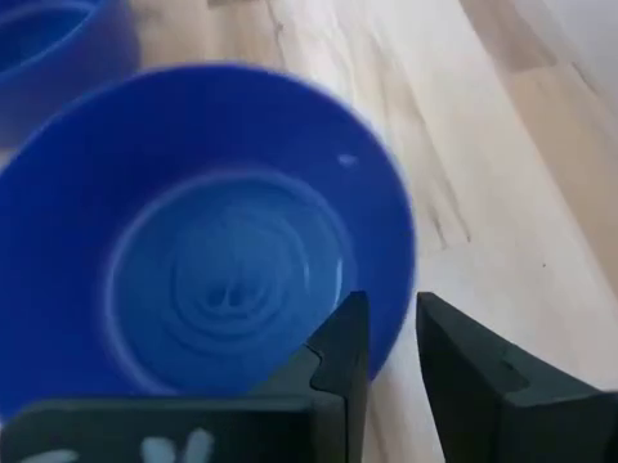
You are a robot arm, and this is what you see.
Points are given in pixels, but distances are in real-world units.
Straight-line distance, point (209, 351) to point (507, 390): 4.4 inches.
Measured from the camera, the closer of point (449, 91) and point (507, 390) is point (507, 390).
The distance between the lens and point (545, 236) is 6.1 inches.
Point (313, 102) lies at roughly 5.3 inches from the camera.
